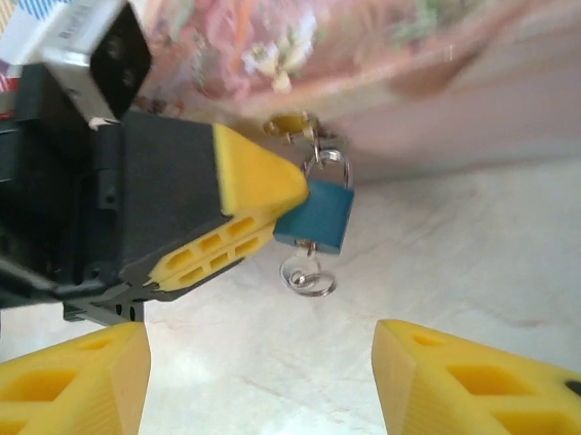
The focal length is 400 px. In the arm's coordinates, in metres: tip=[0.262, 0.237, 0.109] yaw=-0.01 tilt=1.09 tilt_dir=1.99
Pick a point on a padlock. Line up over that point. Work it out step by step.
Padlock: at (319, 214)
Where the gripper would land: (416, 363)
Gap right in the picture: about -0.002 m
Gap up in the picture: about 0.046 m
Picture right, in the arm's axes = (cos(yaw), sin(yaw)) = (cos(-0.01), sin(-0.01)) = (1.000, -0.010)
Picture up, in the arm's axes = (-sin(yaw), cos(yaw)) = (0.010, 1.000)
Move = gap right * picture right + gap up * picture up = -0.002 * (1.000, -0.010) + 0.046 * (0.010, 1.000) = (-0.002, 0.046) m
New position = tip + move = (0.262, 0.237) + (-0.002, 0.046) = (0.260, 0.283) m
Length of the move = sqrt((-0.002)^2 + 0.046^2) = 0.046 m
Lined up before moving (within 0.02 m)? 0.046 >= 0.02, so no
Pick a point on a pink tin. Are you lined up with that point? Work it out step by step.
Pink tin: at (391, 4)
Where the gripper would land: (416, 363)
Gap right in the picture: about 0.042 m (as if seen from straight overhead; perspective puts the point's pixel left of the landing spot)
Gap up in the picture: about 0.096 m
Picture right, in the arm's axes = (cos(yaw), sin(yaw)) = (cos(-0.01), sin(-0.01)) = (1.000, -0.010)
Picture up, in the arm's axes = (-sin(yaw), cos(yaw)) = (0.010, 1.000)
Move = gap right * picture right + gap up * picture up = 0.042 * (1.000, -0.010) + 0.096 * (0.010, 1.000) = (0.043, 0.096) m
New position = tip + move = (0.262, 0.237) + (0.043, 0.096) = (0.305, 0.333) m
Length of the move = sqrt(0.043^2 + 0.096^2) = 0.105 m
Lined up (within 0.02 m)? 0.105 >= 0.02, so no
